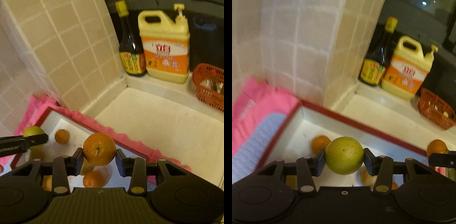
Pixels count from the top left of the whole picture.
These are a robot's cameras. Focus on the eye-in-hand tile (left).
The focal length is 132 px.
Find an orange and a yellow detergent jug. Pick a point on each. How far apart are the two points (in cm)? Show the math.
Orange: at (99, 149), depth ≈ 12.1 cm
Yellow detergent jug: at (165, 46), depth ≈ 28.3 cm
Gap across the image ≈ 28.5 cm
Depth gap = 28.3 - 12.1 = 16.2 cm
Distance = √(gap across the image² + depth gap²) = √(28.5² + 16.2²) = 32.8 cm
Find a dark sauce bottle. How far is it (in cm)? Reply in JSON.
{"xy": [132, 47], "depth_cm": 36.0}
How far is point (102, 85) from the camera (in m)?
0.427
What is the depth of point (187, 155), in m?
0.259
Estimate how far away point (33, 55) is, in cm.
25.1
